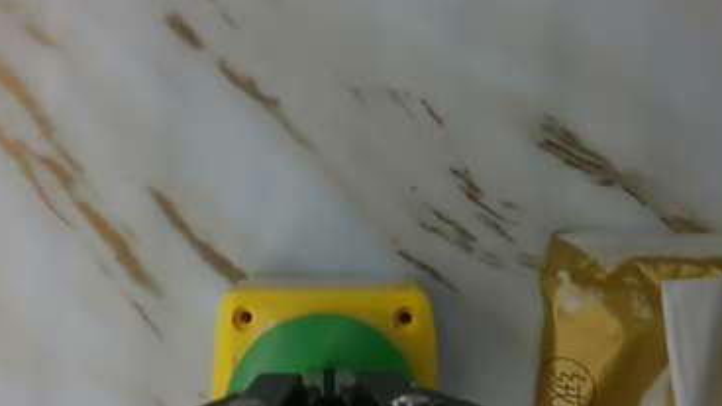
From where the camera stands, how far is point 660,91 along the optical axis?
14.21 inches

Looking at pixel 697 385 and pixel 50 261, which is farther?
pixel 50 261

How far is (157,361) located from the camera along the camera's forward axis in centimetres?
36.1

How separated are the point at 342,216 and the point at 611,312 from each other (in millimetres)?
109

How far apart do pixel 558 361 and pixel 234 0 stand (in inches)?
7.52

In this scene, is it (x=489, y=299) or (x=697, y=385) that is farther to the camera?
(x=489, y=299)

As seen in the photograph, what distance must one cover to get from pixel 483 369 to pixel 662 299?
105 mm

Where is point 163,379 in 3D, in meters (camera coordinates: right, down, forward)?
(-0.079, 0.070, 0.361)

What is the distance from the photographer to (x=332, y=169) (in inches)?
14.19

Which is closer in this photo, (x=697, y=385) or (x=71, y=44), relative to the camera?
(x=697, y=385)

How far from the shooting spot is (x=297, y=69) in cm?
36.0

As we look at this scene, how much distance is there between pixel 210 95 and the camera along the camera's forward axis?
1.181 feet

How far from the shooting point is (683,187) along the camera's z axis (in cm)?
36.1

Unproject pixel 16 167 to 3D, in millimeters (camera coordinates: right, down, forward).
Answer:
(-140, -14, 360)

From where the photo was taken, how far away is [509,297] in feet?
1.185

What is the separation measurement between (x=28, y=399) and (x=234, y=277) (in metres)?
0.095

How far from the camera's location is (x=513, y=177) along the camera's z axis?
361mm

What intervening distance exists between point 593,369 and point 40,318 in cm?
21.6

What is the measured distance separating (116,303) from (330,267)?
0.087 metres

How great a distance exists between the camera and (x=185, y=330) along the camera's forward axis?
360 millimetres

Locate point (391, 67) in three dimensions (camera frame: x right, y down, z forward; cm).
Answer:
(1.3, -5.6, 36.0)
